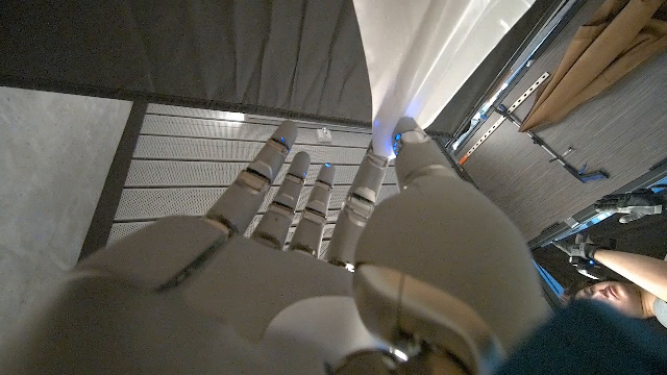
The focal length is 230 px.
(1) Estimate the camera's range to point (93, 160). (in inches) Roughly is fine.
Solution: 45
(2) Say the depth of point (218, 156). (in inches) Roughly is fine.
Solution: 59
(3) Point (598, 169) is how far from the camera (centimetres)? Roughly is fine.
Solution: 154
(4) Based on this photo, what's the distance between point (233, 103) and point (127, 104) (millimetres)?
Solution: 1404
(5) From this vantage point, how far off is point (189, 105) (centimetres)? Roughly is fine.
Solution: 68
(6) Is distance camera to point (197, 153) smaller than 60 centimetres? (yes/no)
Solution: no
